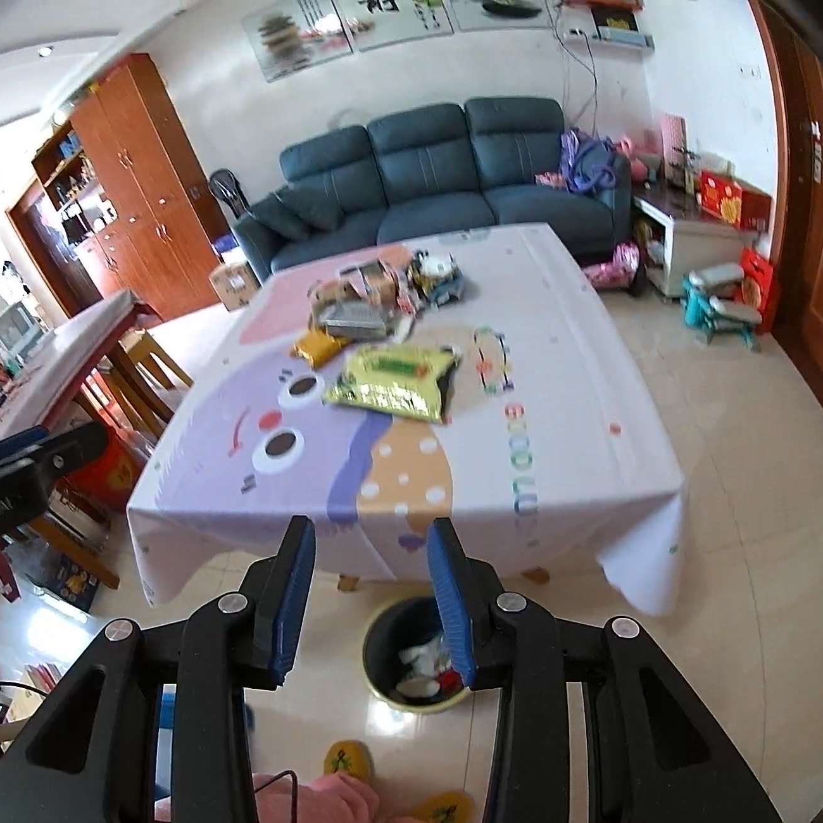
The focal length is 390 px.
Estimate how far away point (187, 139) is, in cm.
223.2
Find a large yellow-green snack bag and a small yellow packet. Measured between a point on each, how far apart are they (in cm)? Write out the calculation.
Large yellow-green snack bag: pixel (394, 380), depth ≈ 50.2 cm
Small yellow packet: pixel (318, 347), depth ≈ 60.8 cm
Offset across the image ≈ 13.2 cm
Depth offset = 60.8 - 50.2 = 10.6 cm
Straight-line distance = sqrt(offset across the image^2 + depth offset^2) = sqrt(13.2^2 + 10.6^2) = 16.9 cm
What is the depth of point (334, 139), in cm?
203.6
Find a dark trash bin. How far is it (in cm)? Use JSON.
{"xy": [416, 659], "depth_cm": 85.3}
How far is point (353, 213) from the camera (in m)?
2.25
